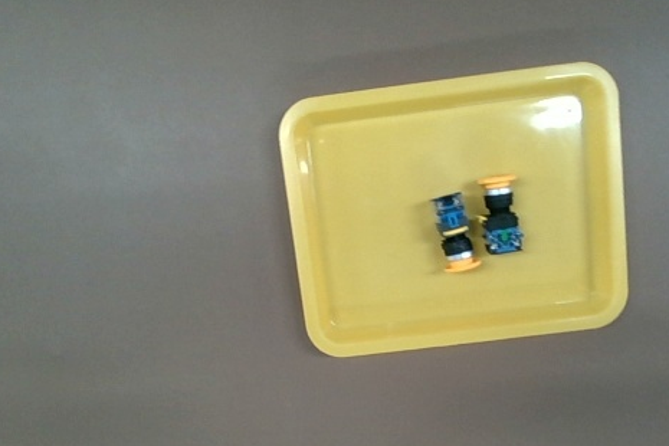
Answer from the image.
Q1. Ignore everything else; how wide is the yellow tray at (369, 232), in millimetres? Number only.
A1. 337

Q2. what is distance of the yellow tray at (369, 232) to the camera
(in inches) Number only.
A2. 23.4

